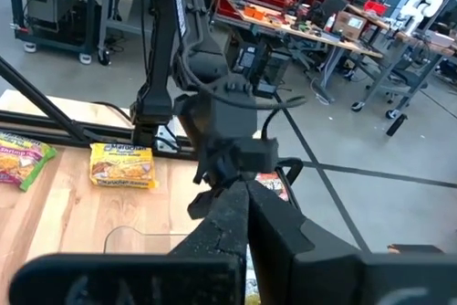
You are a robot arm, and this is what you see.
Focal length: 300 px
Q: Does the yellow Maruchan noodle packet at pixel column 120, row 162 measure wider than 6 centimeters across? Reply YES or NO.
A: YES
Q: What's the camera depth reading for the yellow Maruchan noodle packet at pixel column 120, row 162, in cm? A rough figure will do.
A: Roughly 65 centimeters from the viewpoint.
